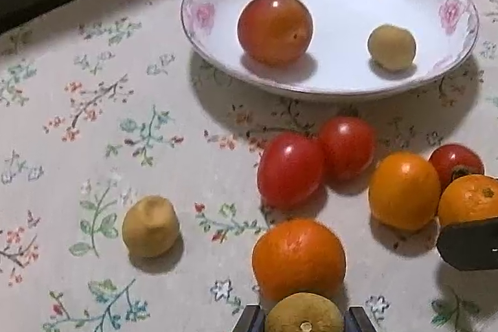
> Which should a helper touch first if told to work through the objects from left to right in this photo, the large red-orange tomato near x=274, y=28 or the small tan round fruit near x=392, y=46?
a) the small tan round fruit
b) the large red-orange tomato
b) the large red-orange tomato
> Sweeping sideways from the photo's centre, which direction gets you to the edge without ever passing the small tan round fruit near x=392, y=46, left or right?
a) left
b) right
a) left
